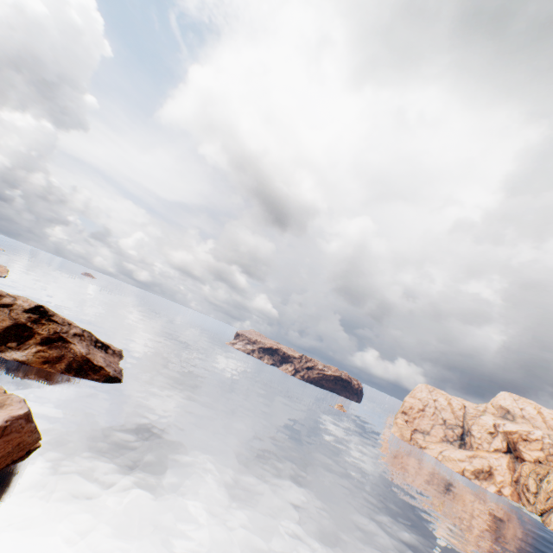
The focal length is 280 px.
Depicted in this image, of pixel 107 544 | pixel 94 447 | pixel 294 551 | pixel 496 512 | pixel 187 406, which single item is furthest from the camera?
pixel 496 512

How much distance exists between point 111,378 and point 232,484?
3344cm

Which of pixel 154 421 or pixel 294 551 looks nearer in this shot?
pixel 294 551

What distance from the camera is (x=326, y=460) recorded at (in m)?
64.9

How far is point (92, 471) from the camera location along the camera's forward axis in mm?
32219

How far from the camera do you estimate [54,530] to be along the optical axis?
24047 millimetres

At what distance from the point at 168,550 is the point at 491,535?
7554 centimetres

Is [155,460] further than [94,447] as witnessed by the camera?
Yes

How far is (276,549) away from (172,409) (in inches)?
1311

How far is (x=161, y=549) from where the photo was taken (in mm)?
26312

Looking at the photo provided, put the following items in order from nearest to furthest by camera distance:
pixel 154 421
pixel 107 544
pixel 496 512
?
pixel 107 544 < pixel 154 421 < pixel 496 512

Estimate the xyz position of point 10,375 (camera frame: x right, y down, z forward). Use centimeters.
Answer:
(-4288, 1597, 4462)

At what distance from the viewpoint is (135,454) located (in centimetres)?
3847

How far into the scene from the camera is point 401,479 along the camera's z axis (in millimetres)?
73562

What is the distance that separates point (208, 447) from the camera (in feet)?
159

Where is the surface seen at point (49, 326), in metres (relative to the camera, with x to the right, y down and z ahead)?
(-44.99, 9.85, 54.84)

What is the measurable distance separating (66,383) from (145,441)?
19941 mm

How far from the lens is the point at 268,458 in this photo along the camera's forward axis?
5359cm

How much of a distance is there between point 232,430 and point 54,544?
38755mm

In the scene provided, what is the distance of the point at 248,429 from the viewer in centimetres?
6325

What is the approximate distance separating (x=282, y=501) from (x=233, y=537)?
12.7 m

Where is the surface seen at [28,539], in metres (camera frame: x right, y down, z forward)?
(-20.19, 21.38, 22.47)

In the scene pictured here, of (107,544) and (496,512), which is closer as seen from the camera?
(107,544)
